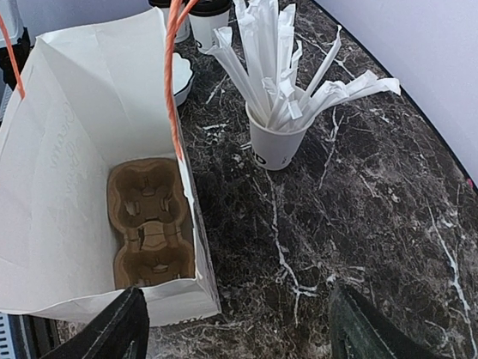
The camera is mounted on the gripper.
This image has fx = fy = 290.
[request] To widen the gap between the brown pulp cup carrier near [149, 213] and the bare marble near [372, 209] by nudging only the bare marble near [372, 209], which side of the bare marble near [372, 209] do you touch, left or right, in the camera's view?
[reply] Left
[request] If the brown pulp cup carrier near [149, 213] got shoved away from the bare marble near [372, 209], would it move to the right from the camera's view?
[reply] No
